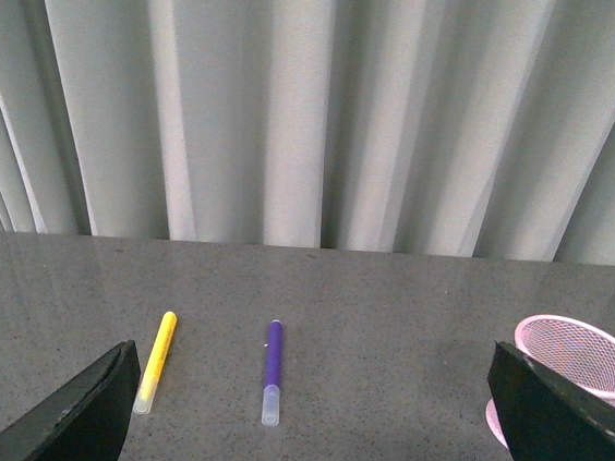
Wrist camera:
1. sideways move needed to align with the cup at (565, 360) (centimetres)? Roughly is fine.
24cm to the right
2. What's the forward offset of the purple pen at (273, 371) from the fingertips along the tool axis (centimetres)? Roughly is fine.
~25cm
3. The purple pen at (273, 371) is the target. How far do I shift sideways and vertically to align (centimetres)? Roughly is fine.
1cm to the left, 24cm down
4. In the picture from the camera on the wrist, what's the up/down difference between the cup at (565, 360) and the gripper's direction line (centimetres)? Roughly is fine.
18cm down
